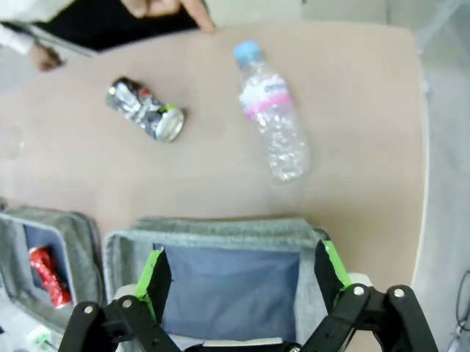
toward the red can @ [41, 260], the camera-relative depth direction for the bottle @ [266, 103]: farther
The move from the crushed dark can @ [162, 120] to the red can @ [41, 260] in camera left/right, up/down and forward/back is 28 cm to the left, 22 cm down and 9 cm forward.
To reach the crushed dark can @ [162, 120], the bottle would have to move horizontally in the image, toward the left.
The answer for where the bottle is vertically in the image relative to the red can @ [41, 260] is up.
